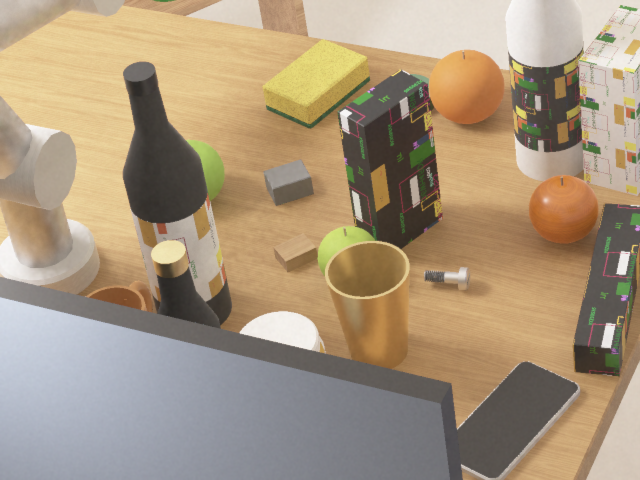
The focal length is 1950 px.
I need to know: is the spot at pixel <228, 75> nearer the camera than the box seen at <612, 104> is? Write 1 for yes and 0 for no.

0

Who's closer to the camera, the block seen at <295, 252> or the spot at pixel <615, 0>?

the block seen at <295, 252>

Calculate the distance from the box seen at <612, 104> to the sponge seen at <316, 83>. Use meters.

0.37 meters

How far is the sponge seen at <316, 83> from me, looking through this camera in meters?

2.17 meters

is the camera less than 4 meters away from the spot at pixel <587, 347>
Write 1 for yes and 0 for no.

1

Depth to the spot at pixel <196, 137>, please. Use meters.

2.18 meters

